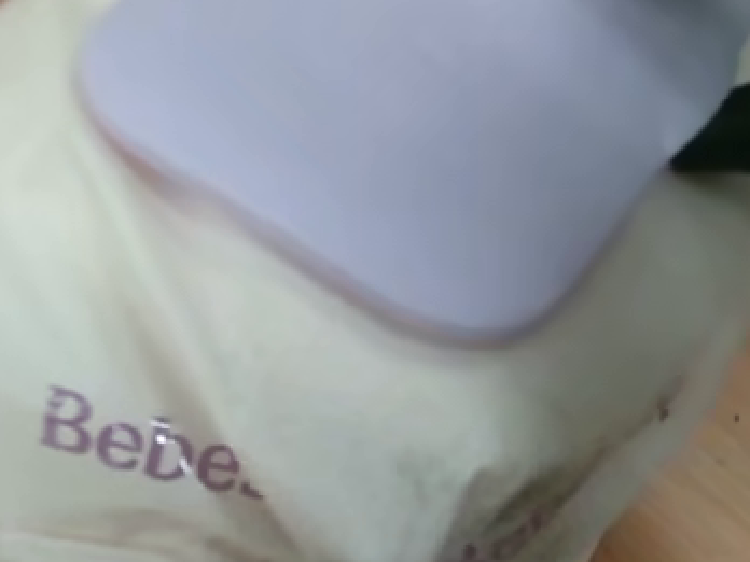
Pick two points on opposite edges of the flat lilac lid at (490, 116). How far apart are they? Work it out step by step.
Physical size ≈ 8.3 cm
Edges: (95, 116), (710, 116)
Apparent size = 710 − 95 = 615 px
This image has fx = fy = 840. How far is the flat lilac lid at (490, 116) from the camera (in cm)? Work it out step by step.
Distance = focal length × physical size ÷ apparent size = 840 × 8.3 ÷ 615 = 11.3 cm
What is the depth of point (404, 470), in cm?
9.7
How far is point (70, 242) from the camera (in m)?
0.097
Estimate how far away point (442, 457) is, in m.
0.098
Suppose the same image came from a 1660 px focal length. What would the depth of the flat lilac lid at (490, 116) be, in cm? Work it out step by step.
Distance = focal length × physical size ÷ apparent size = 1660 × 8.3 ÷ 615 = 22.4 cm
